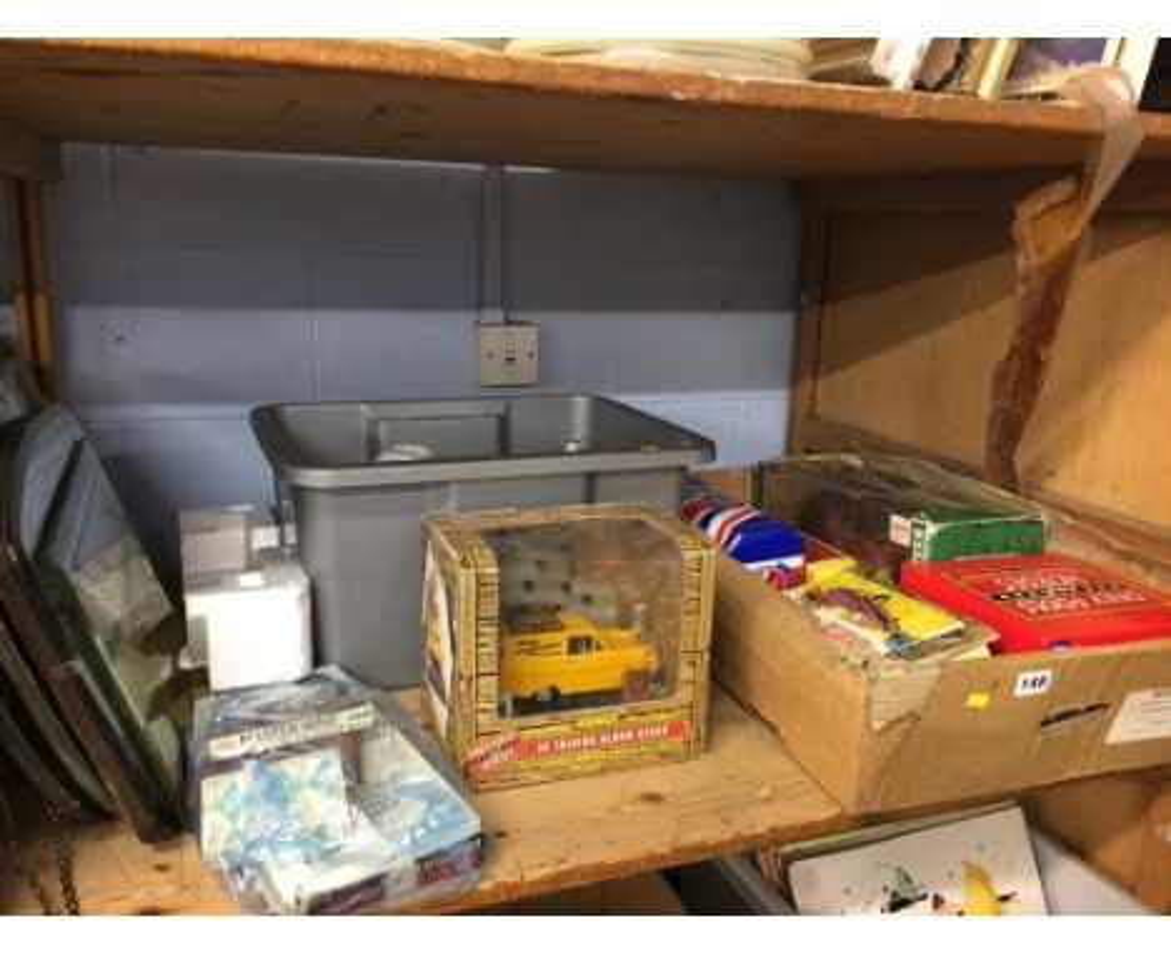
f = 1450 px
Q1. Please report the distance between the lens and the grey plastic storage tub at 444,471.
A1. Approximately 1167 millimetres.

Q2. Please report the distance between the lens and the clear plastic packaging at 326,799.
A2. Approximately 1012 millimetres.

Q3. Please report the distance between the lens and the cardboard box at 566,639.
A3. Approximately 1156 millimetres.

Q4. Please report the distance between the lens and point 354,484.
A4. Approximately 1143 millimetres.

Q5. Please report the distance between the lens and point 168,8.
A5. Approximately 885 millimetres.

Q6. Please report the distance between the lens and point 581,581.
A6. Approximately 1239 millimetres.

